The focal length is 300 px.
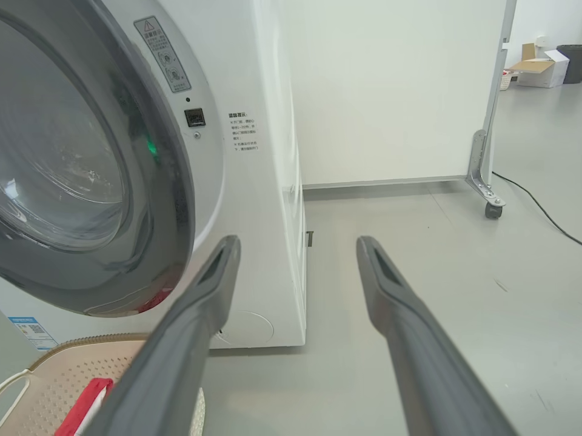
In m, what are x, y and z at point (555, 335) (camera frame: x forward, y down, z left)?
(0.523, 0.212, -0.476)

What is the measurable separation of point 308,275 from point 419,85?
594mm

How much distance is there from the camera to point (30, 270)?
39.7 cm

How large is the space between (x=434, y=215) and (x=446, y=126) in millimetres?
262

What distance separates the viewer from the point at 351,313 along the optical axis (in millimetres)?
615

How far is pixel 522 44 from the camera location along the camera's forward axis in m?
2.24

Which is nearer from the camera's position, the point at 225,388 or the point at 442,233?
the point at 225,388

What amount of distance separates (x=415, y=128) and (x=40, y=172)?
2.895ft

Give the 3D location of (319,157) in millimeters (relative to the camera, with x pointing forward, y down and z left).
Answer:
(949, -191, -92)

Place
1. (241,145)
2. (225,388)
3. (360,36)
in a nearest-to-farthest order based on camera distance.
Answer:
(241,145), (225,388), (360,36)

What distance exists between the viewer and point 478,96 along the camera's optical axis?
2.665 feet

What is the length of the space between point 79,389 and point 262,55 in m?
0.57

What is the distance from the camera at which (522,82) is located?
88.20 inches

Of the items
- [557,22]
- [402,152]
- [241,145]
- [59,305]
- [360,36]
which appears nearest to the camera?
[241,145]

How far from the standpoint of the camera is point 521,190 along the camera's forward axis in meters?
0.96

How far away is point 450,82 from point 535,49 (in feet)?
7.29

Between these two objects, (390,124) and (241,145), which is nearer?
(241,145)

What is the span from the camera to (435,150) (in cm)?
91.0

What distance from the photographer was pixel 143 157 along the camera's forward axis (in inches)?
9.97

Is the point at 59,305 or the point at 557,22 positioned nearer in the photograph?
the point at 59,305

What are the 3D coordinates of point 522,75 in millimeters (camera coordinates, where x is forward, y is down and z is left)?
(2235, -1095, -1777)

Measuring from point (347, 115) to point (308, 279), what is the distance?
1.601 ft

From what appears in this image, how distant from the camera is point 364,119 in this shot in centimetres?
87.2
